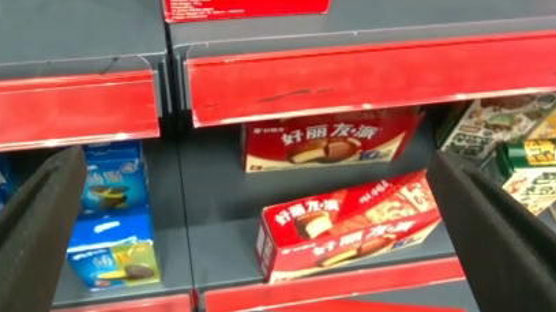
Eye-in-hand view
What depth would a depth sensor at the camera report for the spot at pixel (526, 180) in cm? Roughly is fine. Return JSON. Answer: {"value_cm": 57}
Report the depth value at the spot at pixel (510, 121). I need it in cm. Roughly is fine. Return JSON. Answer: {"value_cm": 64}
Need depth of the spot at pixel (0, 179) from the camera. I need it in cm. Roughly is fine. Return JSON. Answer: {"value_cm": 52}
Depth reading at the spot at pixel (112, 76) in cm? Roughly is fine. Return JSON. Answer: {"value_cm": 25}
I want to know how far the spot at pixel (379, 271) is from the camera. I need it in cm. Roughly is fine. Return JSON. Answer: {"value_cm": 60}
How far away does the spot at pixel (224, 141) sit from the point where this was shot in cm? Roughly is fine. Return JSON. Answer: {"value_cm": 69}
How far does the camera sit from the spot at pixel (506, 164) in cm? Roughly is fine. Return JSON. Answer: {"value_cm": 56}
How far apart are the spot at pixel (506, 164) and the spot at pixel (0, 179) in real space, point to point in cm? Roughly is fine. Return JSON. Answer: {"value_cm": 62}
